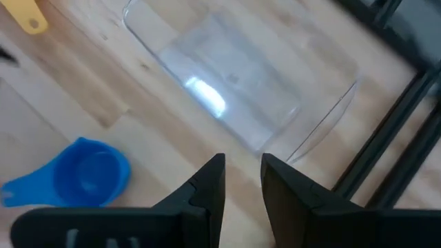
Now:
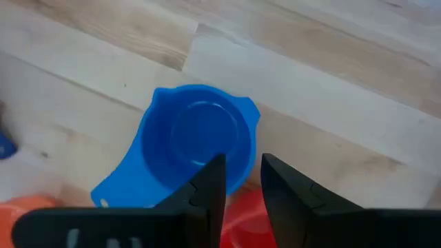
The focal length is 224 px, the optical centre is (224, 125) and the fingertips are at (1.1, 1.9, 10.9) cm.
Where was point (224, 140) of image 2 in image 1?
[107, 178]
